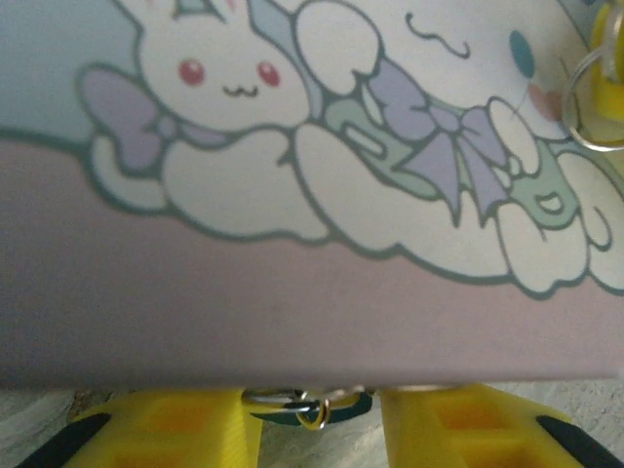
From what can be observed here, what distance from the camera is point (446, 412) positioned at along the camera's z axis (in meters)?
0.071

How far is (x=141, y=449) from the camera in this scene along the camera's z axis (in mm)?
58

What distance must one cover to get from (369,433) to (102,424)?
0.074 metres

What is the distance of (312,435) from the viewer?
101mm

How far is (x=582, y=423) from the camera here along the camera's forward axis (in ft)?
0.520

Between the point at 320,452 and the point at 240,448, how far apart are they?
4.1 centimetres

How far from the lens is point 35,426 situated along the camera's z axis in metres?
0.075

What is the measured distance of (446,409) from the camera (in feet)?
0.226

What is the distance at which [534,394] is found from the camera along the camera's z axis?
0.488 feet

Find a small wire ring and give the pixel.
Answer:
(308, 423)

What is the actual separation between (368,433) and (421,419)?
5.4 centimetres

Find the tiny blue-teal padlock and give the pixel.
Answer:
(275, 413)

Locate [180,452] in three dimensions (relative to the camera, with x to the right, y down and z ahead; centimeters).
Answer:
(-1.9, 3.2, 5.6)

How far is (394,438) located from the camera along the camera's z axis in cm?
7.7

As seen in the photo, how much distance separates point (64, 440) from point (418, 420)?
55mm

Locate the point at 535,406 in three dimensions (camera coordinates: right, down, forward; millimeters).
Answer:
(40, 30, 66)

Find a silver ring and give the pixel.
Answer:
[588, 107]
